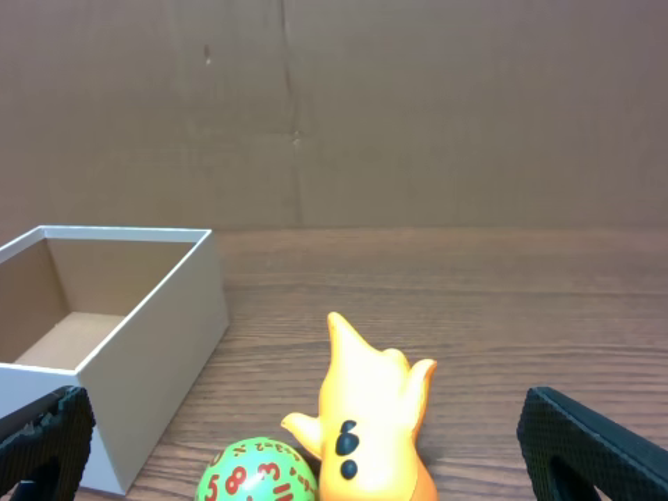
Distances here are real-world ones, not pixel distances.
Measured point to point, the spot at [13, 459] and the spot at [60, 280] are 44.5 cm apart.
The vector from the spot at [53, 291] to the spot at [510, 316] has a length of 45.2 cm.
The distance between the camera and the spot at [414, 53] comes out to 53.1 cm.
Compared with the spot at [13, 459], the spot at [510, 316] is farther from the lens by 36.9 cm.
Measured from the camera, the spot at [60, 280] sits behind the spot at [60, 459] by 36.6 cm.
The camera is separated from the spot at [53, 291] by 44.0 cm.
A straight line from the spot at [645, 215] to the spot at [60, 459] would be 68.6 cm long.
In this image, the depth of the spot at [645, 215] is roughly 59.7 cm.
